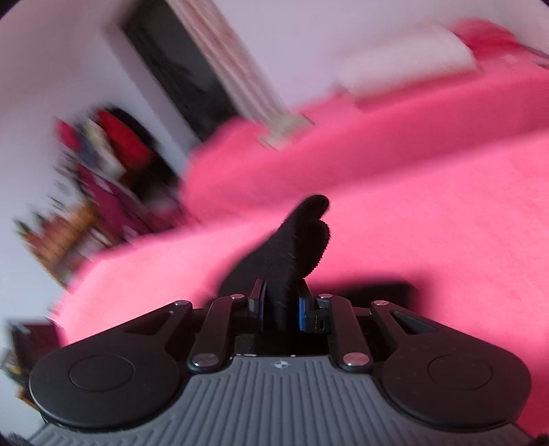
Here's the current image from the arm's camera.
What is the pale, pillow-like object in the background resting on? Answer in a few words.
the pinkish-red padded-looking surface
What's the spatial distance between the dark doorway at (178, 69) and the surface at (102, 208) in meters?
approximately 1.22 metres
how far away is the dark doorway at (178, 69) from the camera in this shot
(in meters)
approximately 1.65 metres
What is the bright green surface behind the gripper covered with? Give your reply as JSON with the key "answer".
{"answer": "The surface behind the gripper is pinkish-red, not bright green, and it is too blurry to tell what covers it."}
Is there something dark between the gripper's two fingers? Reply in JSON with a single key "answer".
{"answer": "yes"}
